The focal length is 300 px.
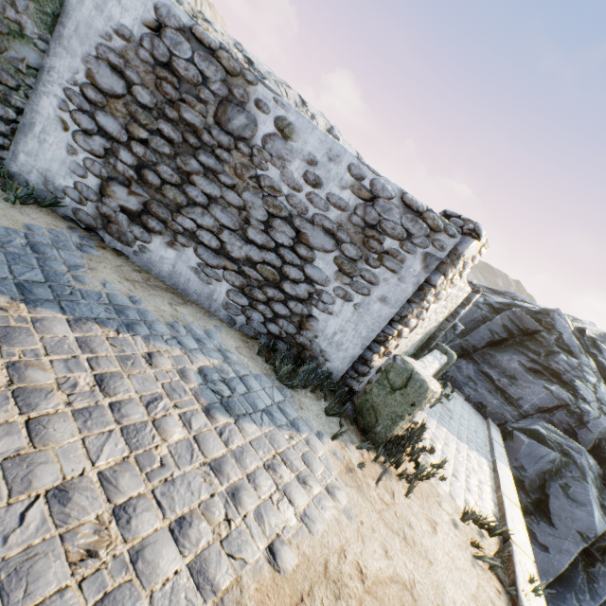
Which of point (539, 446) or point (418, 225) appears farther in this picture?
point (539, 446)

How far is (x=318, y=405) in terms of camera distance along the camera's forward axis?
4234 mm

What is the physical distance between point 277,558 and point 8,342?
8.24ft

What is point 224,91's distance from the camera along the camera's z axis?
3707 mm

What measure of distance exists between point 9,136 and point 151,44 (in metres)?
2.16

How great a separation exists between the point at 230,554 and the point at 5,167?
5282 millimetres

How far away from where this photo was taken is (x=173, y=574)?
5.65 feet

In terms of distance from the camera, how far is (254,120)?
3789mm

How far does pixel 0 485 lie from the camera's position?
5.19ft

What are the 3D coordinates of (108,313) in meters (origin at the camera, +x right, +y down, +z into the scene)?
(-2.02, 0.11, 3.14)

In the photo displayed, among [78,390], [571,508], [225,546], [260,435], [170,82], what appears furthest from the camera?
[571,508]

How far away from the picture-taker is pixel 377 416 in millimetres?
4254

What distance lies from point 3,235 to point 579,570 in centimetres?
1332

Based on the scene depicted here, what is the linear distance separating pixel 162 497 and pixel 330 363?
3062 millimetres

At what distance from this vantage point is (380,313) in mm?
4469

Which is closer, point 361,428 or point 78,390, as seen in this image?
point 78,390

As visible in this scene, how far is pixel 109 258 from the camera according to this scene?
158 inches

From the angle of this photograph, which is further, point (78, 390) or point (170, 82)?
point (170, 82)

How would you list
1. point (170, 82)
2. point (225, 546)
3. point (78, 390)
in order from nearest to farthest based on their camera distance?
point (225, 546) → point (78, 390) → point (170, 82)

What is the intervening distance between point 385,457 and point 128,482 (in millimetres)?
3341

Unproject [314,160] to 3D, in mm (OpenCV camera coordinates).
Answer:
(153, -1838, 3908)

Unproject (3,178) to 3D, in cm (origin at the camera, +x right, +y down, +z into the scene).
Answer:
(-398, -165, 403)

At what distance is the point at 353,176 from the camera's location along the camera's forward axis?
3.95 m
